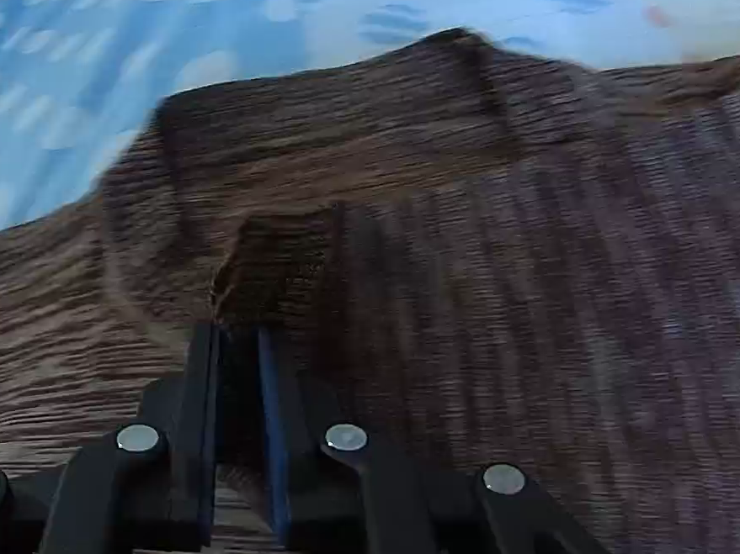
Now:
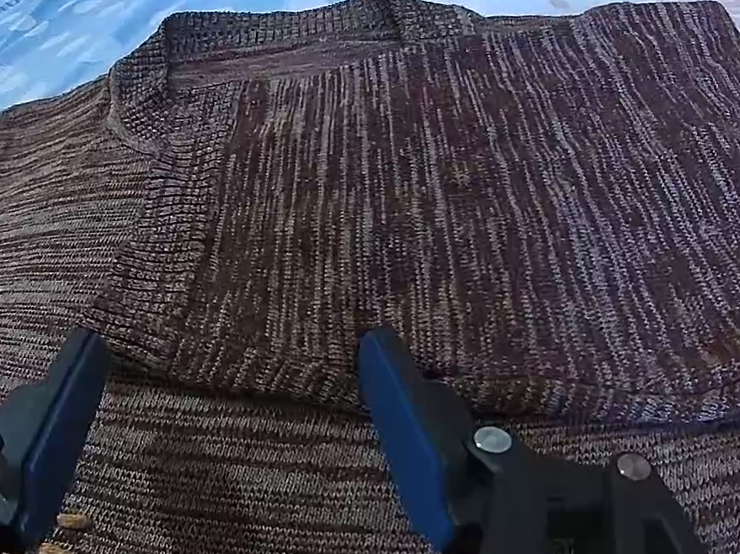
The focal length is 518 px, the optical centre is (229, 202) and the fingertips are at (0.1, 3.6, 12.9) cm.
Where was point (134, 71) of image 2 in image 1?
[126, 192]
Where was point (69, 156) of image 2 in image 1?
[74, 349]
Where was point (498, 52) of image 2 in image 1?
[649, 162]
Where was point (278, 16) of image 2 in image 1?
[310, 79]
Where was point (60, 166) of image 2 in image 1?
[66, 368]
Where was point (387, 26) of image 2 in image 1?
[478, 100]
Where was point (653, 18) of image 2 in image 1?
out of view
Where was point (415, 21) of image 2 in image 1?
[522, 98]
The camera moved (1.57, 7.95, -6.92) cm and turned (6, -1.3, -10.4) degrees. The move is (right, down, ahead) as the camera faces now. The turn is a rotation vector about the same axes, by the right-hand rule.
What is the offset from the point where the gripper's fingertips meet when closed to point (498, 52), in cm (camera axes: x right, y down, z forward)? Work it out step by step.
Match in image 1: (649, 162)
Lens distortion: too large to triangulate
Estimated depth: about 17.2 cm
Right of the camera: about 10.2 cm
Down from the camera: about -5.7 cm
Offset = (right, down, depth) - fingertips = (10.2, -5.7, 17.2) - (0.1, 3.6, 12.9) = (10.1, -9.3, 4.3) cm
Between the fingers? no
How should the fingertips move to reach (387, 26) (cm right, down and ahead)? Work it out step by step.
Match in image 1: (478, 100)
Lens distortion: large, but it mostly cancels out here
Without the rotation = (478, 100) rotated by (-6, 1.3, 10.4) degrees = (499, 202)
Disparity in y = 202 - 26 = 176 px
Pixels from centre = 202 - 202 = 0 px
Depth = (focal length * move down - pixels from centre * move ahead) / disparity = (518 * 7.95 - 0 * (-6.92)) / 176 = (4118.1 - 0) / 176 = 4118.1 / 176 = 23.4 cm
Right of the camera: about 7.7 cm
Down from the camera: about -8.6 cm
Offset = (right, down, depth) - fingertips = (7.7, -8.6, 23.4) - (0.1, 3.6, 12.9) = (7.6, -12.2, 10.5) cm
Between the fingers? no
